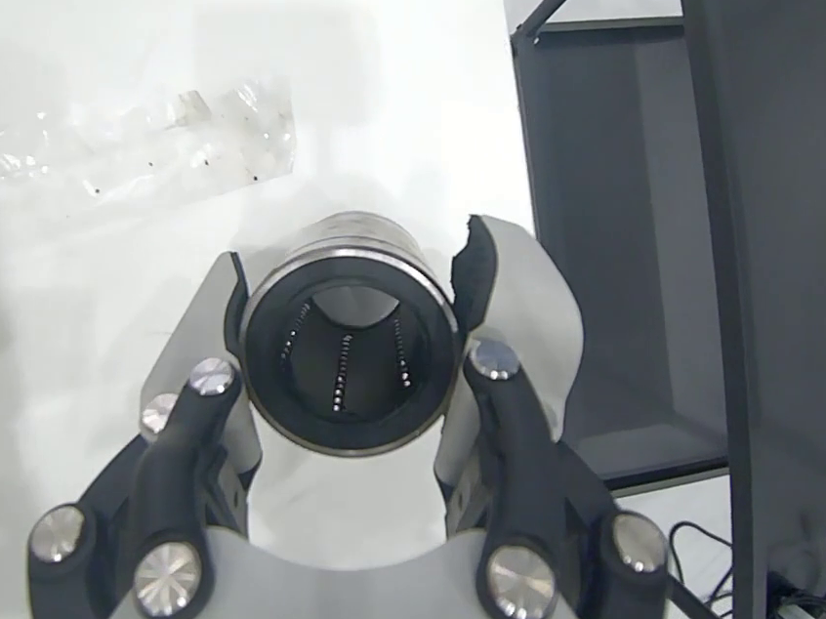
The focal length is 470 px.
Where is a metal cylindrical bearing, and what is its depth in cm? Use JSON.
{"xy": [353, 364], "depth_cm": 12.8}
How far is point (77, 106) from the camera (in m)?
0.162
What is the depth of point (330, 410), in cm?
10.9
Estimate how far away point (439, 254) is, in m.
0.180
